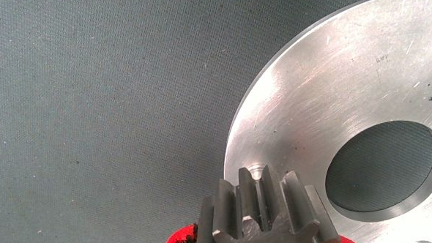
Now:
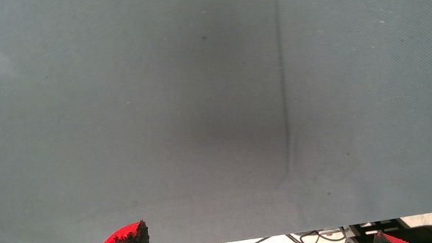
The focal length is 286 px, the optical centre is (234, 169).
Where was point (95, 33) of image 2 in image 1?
out of view
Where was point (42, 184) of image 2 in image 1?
out of view
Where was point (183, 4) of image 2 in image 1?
out of view
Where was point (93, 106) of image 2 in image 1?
out of view
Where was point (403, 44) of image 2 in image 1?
out of view
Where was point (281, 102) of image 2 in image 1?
out of view
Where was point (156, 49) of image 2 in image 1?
out of view
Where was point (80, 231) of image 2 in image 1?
out of view
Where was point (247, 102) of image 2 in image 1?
out of view
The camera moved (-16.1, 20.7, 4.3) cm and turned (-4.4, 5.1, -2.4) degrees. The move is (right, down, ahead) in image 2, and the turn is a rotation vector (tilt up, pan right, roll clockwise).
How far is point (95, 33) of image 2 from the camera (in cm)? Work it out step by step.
Same point in image 1: out of view, so can't triangulate
Depth by eye ~ 16.1 cm
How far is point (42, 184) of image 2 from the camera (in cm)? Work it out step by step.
Same point in image 1: out of view, so can't triangulate
Depth by eye ~ 21.6 cm
